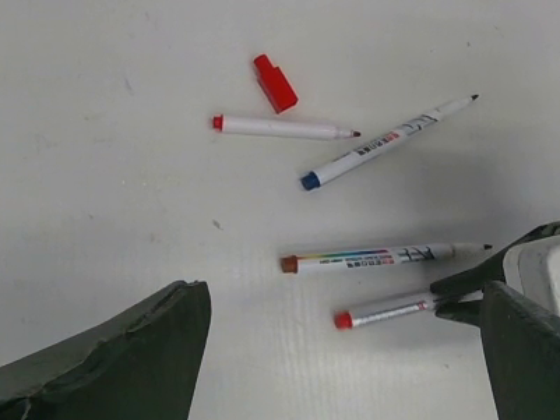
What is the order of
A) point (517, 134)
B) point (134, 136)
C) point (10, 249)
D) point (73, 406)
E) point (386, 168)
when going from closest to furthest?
point (73, 406) → point (10, 249) → point (134, 136) → point (386, 168) → point (517, 134)

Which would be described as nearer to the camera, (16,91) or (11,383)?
(11,383)

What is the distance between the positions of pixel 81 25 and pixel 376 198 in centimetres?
19.4

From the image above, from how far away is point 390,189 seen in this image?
33.6cm

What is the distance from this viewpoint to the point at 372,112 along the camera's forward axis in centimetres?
34.2

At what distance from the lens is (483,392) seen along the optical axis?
1.067 ft

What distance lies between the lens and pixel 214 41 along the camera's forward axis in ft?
1.088

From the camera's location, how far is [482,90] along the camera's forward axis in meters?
0.360

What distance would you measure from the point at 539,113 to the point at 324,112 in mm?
156

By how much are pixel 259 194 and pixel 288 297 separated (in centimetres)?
6.2

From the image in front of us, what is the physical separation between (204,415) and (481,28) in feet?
0.999

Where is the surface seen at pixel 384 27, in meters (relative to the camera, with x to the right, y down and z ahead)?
(0.069, -0.119, 0.354)

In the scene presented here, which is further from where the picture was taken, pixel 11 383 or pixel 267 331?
pixel 267 331

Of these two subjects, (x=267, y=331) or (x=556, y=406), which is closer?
(x=556, y=406)

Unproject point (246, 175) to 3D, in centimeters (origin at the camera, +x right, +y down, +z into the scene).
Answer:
(-1.8, -2.0, 32.1)

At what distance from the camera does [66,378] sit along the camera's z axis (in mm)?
83

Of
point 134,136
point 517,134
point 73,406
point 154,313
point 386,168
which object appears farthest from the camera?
point 517,134

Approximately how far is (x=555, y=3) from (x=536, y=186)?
141 mm

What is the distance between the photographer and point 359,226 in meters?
0.328

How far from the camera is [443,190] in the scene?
343mm

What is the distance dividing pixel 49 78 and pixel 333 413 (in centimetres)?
24.2

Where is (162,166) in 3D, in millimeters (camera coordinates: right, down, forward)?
(-64, -24, 314)

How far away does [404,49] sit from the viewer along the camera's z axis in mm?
354
